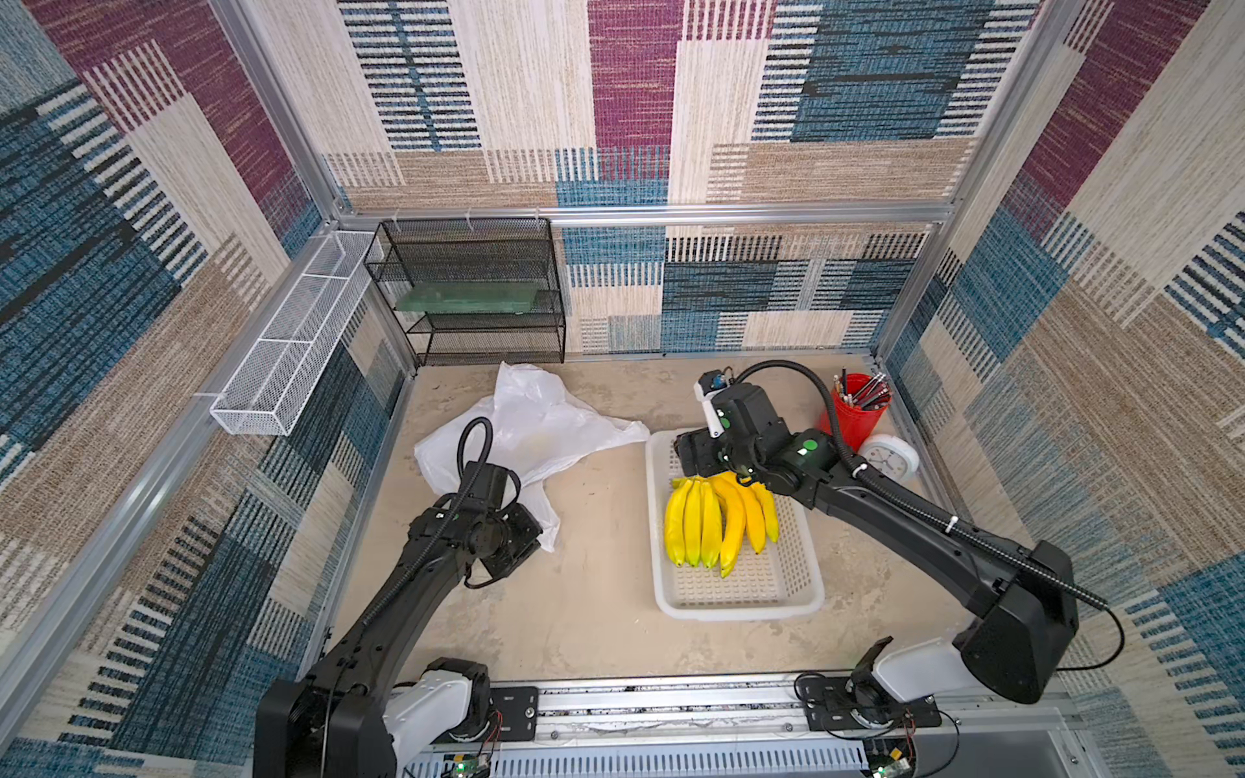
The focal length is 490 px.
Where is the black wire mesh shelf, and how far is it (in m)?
(467, 291), 1.077 m
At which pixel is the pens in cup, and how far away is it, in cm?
(877, 393), 96.5 cm
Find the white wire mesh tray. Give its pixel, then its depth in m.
(309, 343), 0.721 m
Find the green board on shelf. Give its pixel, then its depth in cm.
(506, 298), 108.9 cm
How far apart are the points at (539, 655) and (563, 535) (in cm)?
21.3
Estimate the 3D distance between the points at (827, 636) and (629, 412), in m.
0.587
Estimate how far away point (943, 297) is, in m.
1.033
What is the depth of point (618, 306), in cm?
116.4
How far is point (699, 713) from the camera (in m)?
0.761
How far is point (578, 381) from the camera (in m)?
1.192
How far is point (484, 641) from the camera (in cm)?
82.1
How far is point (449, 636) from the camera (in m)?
0.827
